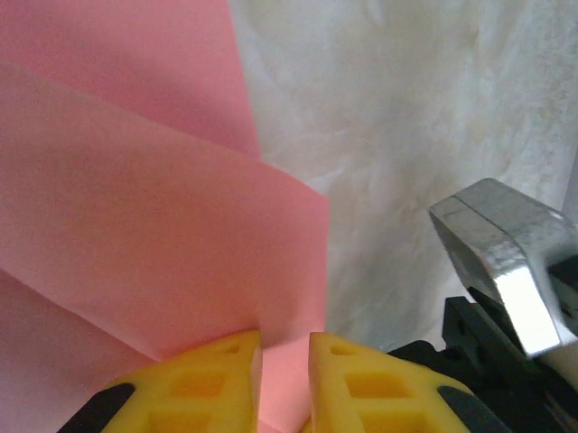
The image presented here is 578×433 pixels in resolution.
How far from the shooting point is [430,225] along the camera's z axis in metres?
0.18

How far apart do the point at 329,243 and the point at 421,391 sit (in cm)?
6.6

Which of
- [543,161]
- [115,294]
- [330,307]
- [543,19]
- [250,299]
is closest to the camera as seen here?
[115,294]

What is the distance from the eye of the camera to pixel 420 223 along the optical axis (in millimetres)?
172

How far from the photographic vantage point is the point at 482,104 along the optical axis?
19.4 centimetres

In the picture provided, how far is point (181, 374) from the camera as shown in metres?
0.07

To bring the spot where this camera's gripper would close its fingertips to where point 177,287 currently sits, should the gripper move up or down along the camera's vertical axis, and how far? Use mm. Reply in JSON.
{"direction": "up", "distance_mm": 18}

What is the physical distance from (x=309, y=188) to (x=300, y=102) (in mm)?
26

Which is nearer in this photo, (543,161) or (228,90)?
(228,90)

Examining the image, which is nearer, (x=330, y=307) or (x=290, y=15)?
(x=290, y=15)

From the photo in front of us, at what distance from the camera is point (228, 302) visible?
95 millimetres

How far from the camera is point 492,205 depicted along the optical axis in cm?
10.4

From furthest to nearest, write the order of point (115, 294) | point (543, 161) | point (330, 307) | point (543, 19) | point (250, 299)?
point (543, 161) > point (543, 19) > point (330, 307) > point (250, 299) > point (115, 294)

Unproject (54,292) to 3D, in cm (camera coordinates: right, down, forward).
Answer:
(-4.3, 1.4, 6.7)

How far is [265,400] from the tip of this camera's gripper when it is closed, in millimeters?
35

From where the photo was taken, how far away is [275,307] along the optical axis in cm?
10.6

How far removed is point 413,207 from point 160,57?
128mm

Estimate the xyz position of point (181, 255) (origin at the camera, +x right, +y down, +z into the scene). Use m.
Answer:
(-0.024, 0.009, 0.084)

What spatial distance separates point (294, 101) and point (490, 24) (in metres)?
0.14

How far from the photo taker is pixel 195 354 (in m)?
0.08

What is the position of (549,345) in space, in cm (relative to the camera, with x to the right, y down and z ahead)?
(7.3, 3.5, 9.7)

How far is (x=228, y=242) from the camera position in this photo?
9.1 centimetres

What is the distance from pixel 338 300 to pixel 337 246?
0.91 inches

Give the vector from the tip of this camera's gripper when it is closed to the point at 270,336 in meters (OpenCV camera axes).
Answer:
(-0.005, 0.001, 0.013)

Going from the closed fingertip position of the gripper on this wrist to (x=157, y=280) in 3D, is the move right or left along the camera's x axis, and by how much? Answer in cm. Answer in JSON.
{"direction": "left", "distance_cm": 2.9}

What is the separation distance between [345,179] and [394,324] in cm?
9.2

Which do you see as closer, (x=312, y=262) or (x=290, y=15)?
(x=290, y=15)
